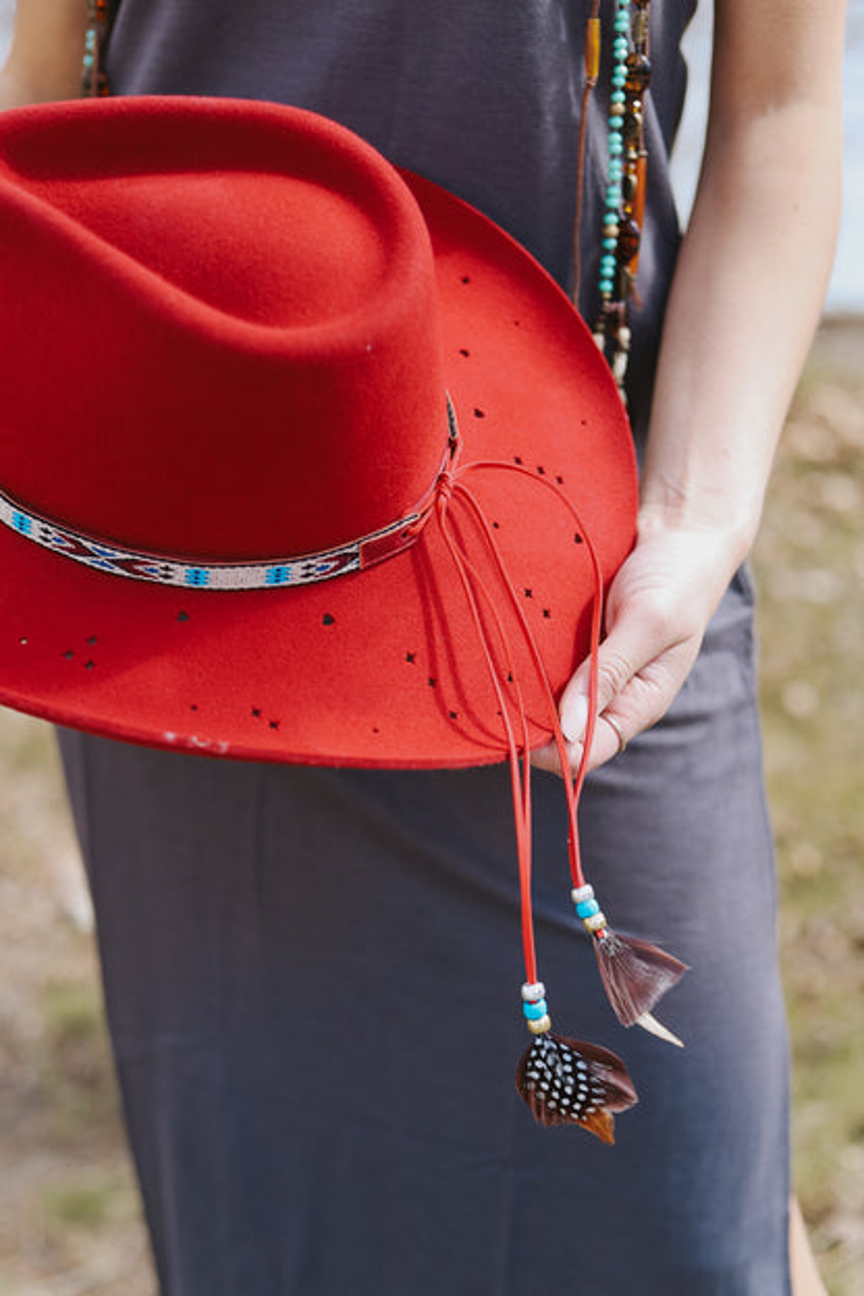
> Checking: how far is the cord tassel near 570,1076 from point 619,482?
11.0 inches
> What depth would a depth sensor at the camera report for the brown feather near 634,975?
33.1 inches
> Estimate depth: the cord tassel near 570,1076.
32.7 inches
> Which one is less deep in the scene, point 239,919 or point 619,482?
Point 619,482
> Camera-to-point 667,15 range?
37.5 inches
